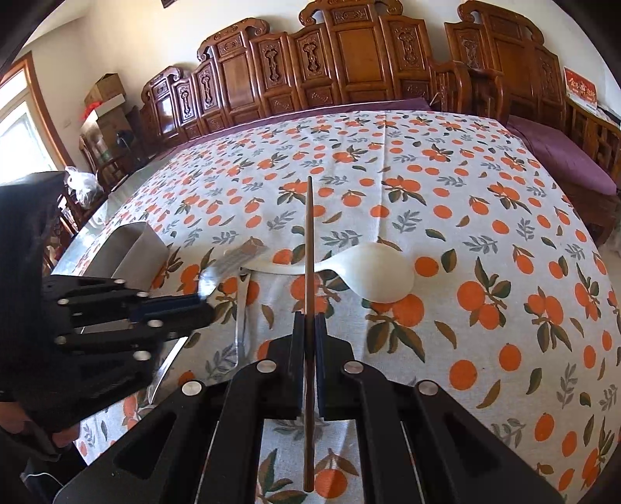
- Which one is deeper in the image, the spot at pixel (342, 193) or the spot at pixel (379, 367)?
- The spot at pixel (342, 193).
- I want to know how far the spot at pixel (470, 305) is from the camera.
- 15.0 centimetres.
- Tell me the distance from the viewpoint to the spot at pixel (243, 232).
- 27.3 centimetres.
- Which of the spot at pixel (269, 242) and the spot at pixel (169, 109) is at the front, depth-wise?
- The spot at pixel (269, 242).
